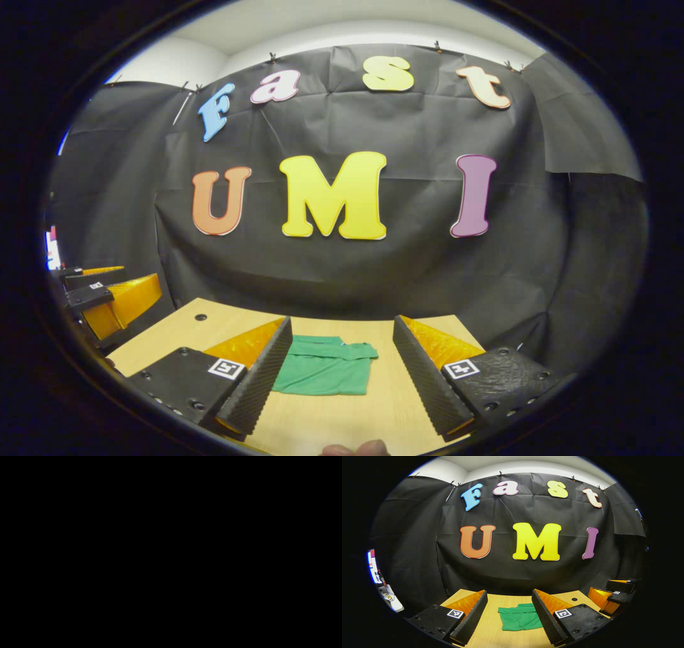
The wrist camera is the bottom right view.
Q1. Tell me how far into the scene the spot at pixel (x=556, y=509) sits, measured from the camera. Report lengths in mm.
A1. 482

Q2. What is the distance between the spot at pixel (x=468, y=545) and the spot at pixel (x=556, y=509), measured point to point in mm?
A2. 704

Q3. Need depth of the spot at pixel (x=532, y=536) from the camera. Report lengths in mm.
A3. 527

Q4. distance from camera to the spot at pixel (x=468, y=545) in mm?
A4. 544

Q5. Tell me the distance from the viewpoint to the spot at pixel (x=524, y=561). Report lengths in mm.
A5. 555

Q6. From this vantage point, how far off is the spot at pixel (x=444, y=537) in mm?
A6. 529

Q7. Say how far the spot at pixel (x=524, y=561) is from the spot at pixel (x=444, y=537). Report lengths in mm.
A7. 679

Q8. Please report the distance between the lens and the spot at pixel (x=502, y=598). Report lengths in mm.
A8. 535

